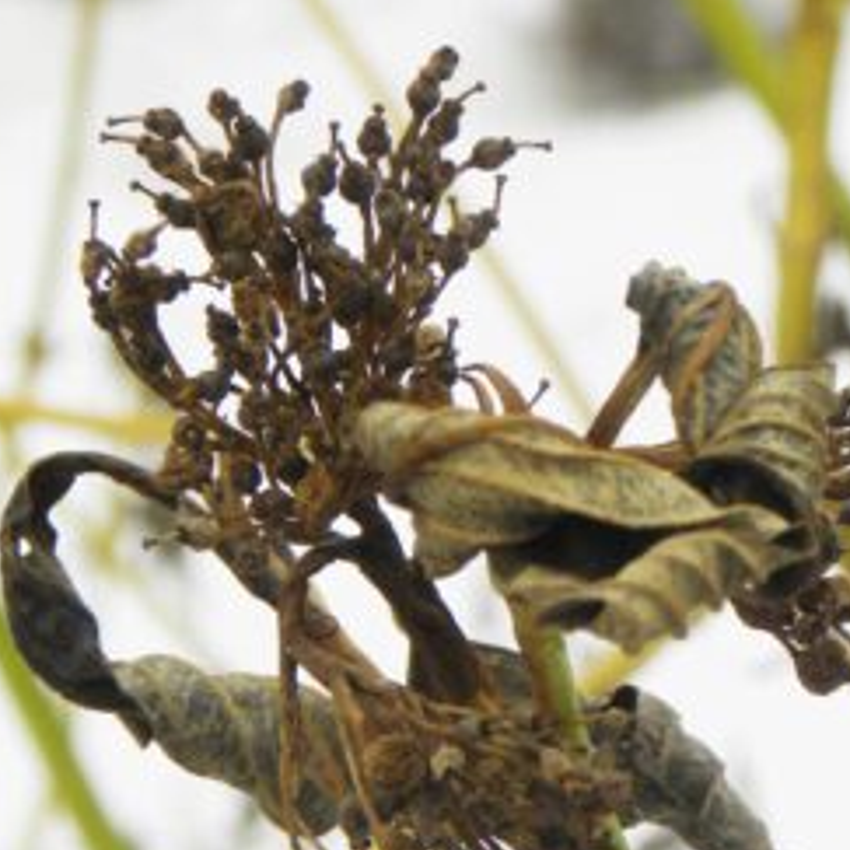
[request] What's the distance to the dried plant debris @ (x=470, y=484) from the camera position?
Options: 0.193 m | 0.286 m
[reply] 0.286 m
